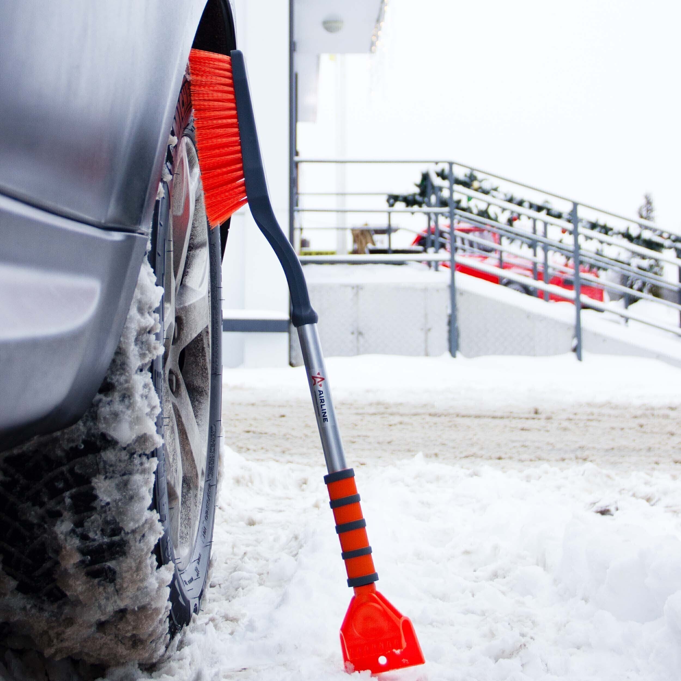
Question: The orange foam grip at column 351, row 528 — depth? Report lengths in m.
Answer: 1.171 m

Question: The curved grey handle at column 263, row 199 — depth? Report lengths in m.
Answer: 1.245 m

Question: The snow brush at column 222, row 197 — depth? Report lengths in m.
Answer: 1.294 m

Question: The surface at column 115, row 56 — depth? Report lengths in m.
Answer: 0.848 m

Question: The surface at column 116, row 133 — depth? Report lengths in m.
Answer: 0.863 m

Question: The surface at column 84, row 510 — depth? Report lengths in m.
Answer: 0.928 m

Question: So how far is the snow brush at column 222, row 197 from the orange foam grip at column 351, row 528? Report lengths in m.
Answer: 0.449 m

